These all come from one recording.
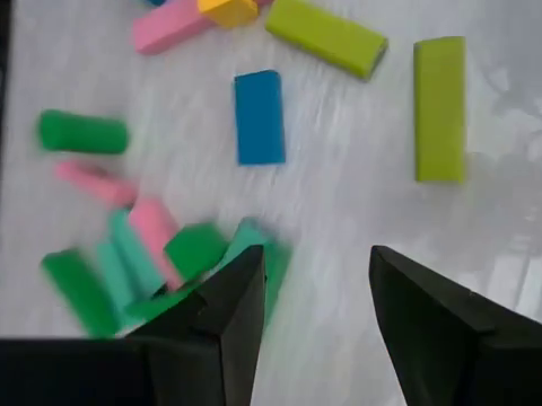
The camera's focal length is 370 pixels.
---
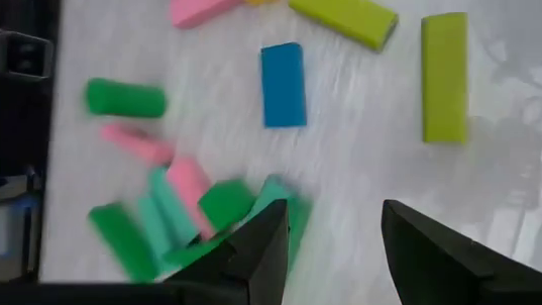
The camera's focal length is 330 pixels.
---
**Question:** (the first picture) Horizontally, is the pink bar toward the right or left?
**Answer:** left

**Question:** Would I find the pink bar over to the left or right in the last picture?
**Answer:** left

